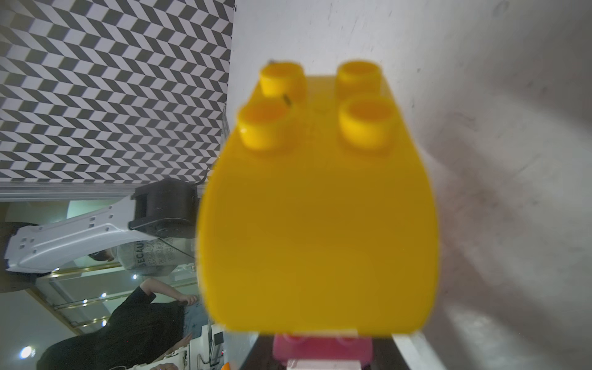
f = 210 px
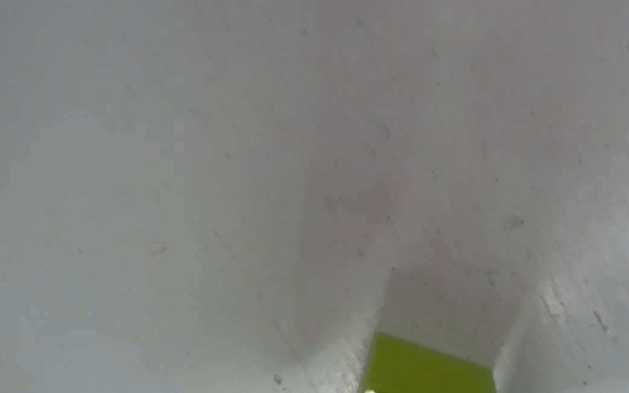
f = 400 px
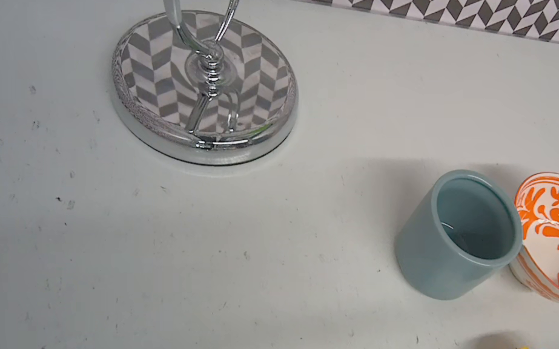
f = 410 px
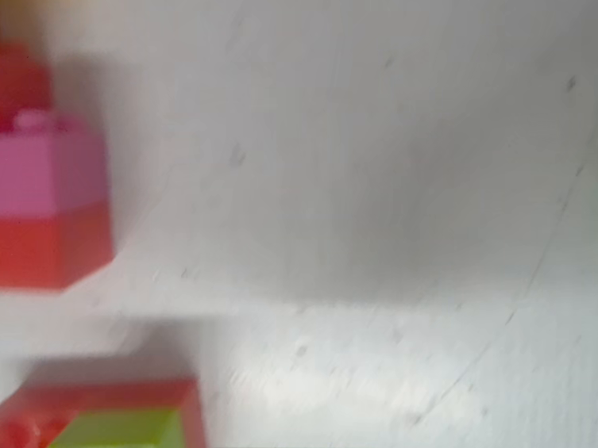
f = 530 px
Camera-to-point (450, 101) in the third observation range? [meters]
Estimated at 0.439 meters.
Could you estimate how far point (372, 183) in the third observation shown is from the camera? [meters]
0.361 meters from the camera.
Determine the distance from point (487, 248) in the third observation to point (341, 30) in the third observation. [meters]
It comes to 0.279 meters.
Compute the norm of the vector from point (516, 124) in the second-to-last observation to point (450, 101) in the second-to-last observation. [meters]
I get 0.085 meters.
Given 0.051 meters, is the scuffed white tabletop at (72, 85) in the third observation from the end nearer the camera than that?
no
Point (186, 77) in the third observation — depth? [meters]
The camera is 0.359 meters from point (186, 77) in the third observation.
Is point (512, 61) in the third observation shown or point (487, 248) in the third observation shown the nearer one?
Point (487, 248) in the third observation shown is closest.
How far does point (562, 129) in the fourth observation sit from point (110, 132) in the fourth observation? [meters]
Just about 0.126 meters.
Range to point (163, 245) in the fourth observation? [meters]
0.159 meters.
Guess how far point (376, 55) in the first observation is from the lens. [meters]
Point (376, 55) in the first observation sits about 0.102 meters away.
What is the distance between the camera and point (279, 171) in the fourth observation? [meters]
Somewhere near 0.154 meters.
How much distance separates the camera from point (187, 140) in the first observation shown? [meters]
0.608 meters from the camera.
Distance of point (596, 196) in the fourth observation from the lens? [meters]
It's about 0.152 meters away.
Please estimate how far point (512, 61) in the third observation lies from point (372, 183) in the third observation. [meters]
It's about 0.301 meters.
